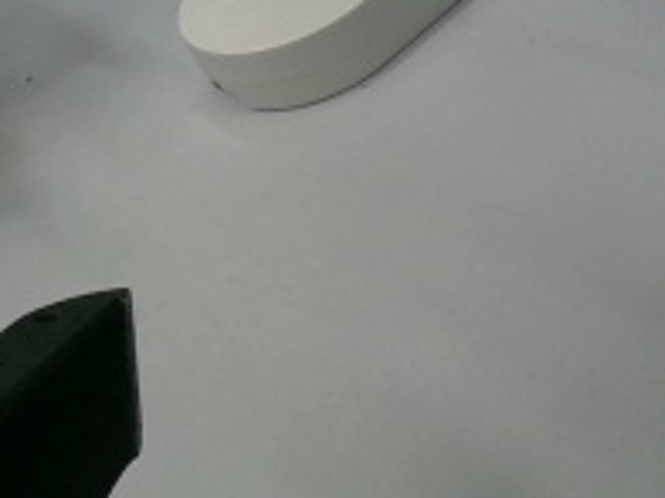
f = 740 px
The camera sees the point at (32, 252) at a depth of 12.0 inches.
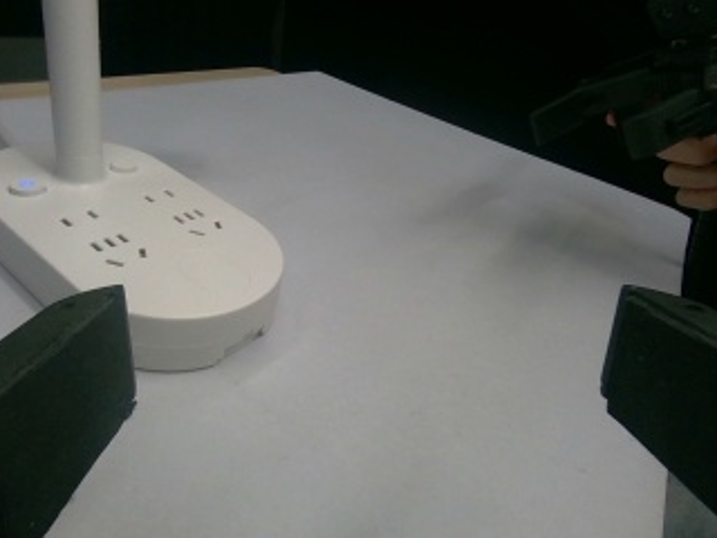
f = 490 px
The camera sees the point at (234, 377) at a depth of 8.0 inches.
